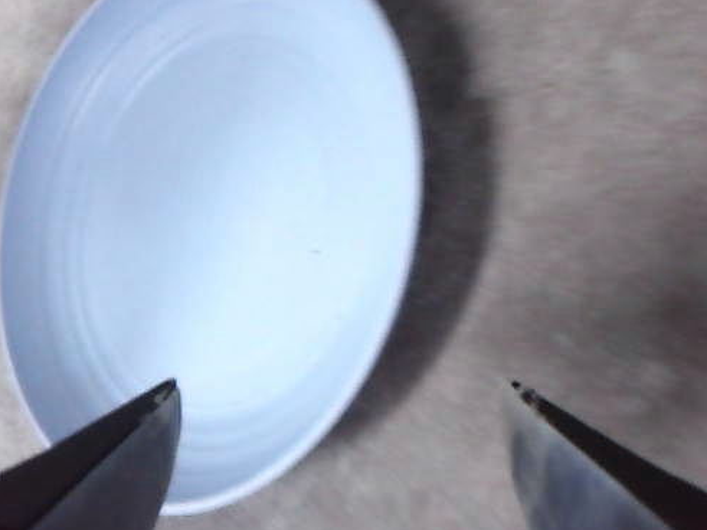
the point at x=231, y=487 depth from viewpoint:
7.5 inches
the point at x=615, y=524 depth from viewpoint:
3.6 inches
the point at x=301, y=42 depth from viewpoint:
9.0 inches
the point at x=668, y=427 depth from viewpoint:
6.1 inches
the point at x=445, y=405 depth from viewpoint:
7.4 inches
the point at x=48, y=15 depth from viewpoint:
12.9 inches
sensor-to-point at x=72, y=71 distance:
10.8 inches
